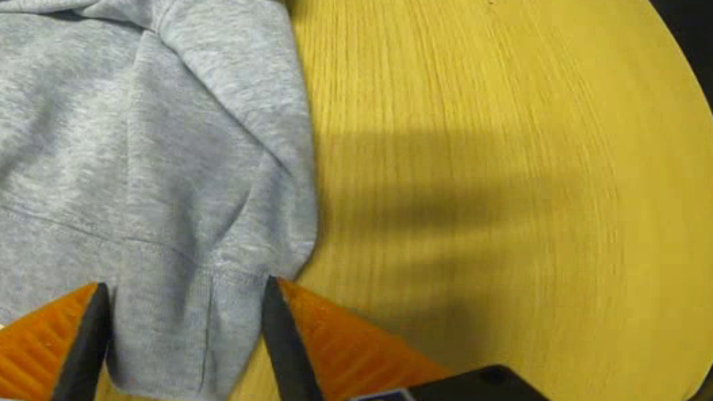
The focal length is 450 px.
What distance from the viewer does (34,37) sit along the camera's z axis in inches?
6.06

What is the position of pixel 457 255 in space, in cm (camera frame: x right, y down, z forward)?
(4.4, 2.7, 18.0)

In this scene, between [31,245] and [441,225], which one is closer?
[31,245]

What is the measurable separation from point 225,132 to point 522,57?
19.7 cm

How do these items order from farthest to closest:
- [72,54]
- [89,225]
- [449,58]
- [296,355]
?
[449,58] > [72,54] > [89,225] > [296,355]

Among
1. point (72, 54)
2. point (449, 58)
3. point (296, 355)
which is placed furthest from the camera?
point (449, 58)

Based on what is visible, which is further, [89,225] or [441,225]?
[441,225]

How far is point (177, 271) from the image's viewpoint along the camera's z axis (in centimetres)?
13.8

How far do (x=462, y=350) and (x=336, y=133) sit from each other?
11.8 centimetres

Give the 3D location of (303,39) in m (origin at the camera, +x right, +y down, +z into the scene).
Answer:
(-0.024, -0.092, 0.208)

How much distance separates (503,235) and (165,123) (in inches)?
6.15

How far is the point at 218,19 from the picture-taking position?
0.176 m

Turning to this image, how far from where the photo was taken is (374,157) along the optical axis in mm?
188

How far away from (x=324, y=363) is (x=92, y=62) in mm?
174

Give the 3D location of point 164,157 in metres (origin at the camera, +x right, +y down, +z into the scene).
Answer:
(-0.071, -0.017, 0.149)

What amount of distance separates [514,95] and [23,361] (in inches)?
10.01

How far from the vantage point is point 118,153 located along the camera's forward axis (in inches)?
5.93

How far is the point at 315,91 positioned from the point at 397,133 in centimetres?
4.4

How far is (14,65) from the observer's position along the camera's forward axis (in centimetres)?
14.5

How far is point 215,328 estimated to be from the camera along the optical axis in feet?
0.461

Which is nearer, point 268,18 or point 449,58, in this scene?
point 268,18

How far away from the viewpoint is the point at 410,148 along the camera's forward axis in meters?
0.196

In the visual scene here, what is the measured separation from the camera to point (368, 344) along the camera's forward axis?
0.117 meters
